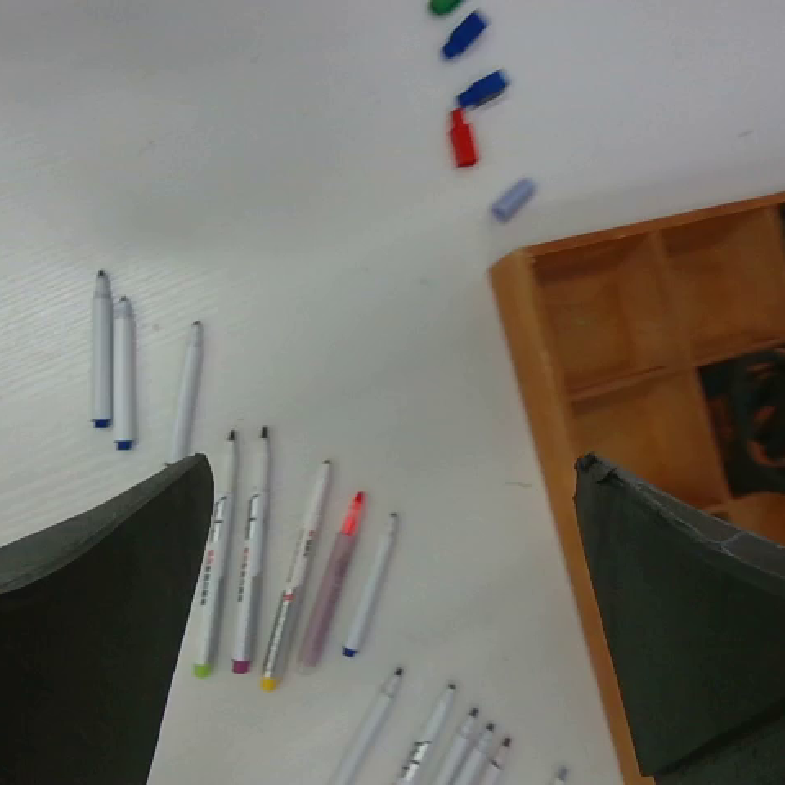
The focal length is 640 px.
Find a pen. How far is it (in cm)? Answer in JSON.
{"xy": [275, 663], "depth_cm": 35.0}
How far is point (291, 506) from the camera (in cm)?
36.4
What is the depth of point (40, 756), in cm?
7.9
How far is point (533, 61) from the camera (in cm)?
41.7
